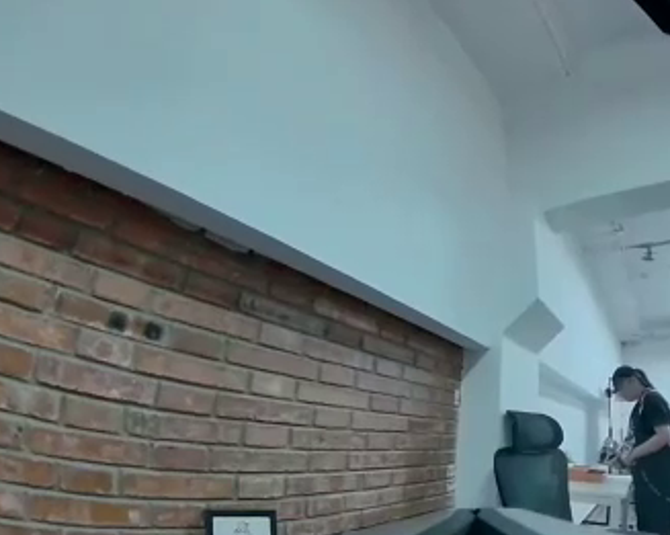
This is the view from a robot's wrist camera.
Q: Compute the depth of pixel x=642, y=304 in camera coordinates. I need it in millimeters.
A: 2927mm.
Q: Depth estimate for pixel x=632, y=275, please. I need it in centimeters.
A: 257.5cm.
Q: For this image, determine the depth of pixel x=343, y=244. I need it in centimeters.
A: 78.8cm.
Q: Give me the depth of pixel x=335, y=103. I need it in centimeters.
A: 88.5cm.
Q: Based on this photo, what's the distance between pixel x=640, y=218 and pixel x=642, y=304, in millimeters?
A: 2078mm.
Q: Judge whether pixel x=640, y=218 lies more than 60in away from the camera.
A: Yes.
